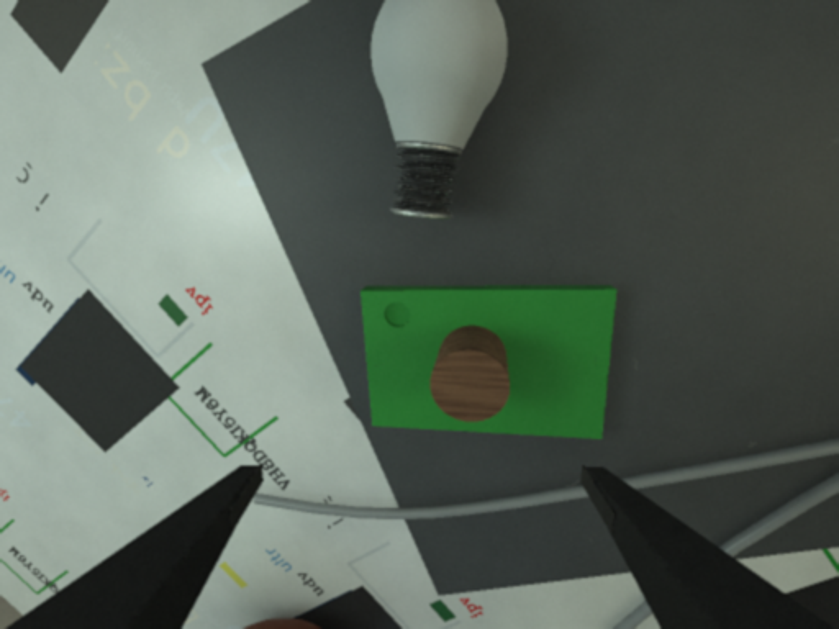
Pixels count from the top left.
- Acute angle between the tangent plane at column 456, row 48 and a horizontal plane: 23°
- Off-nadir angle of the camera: 19°
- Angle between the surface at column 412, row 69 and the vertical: 63°
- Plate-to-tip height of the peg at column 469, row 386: 1.2in
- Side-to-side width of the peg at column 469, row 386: 1.3in
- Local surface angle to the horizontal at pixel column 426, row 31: 2°
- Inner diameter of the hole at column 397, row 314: 0.5in
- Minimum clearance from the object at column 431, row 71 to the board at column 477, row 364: 1.3in
